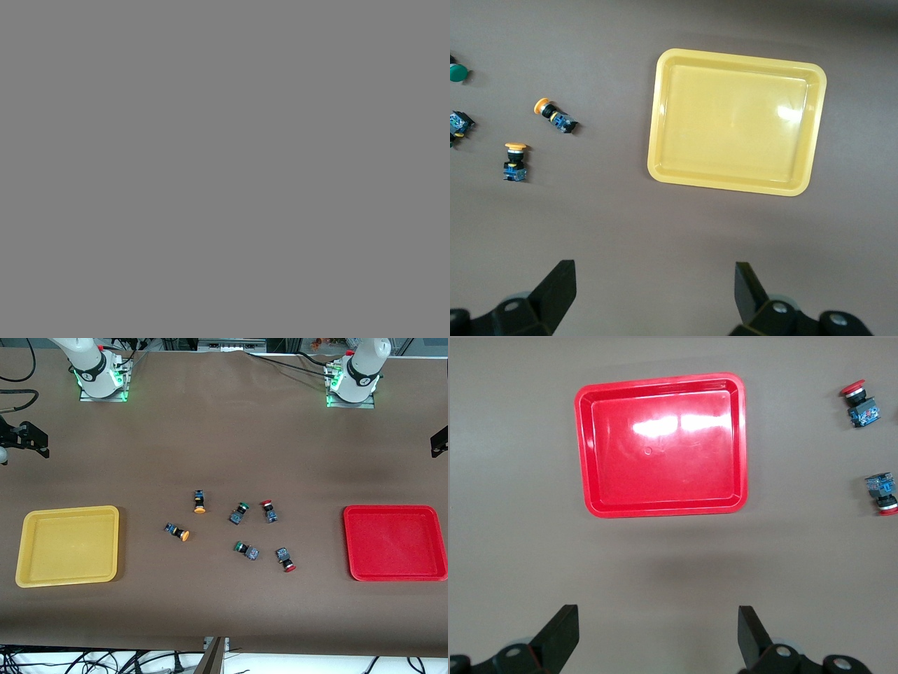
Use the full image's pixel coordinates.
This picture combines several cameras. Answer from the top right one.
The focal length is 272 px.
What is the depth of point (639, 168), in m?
0.581
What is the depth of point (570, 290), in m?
0.144
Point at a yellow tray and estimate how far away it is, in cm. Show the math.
Location: (736, 129)
Opposite edges: (651, 113), (817, 131)
Size in the image = sqrt((817 - 651)^2 + (131 - 113)^2) = 167 px
Actual size: about 33.6 cm
Distance from the camera = focal length * actual size / size in the image = 272 * 33.6 / 167 = 54.7 cm
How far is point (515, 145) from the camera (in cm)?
56.0
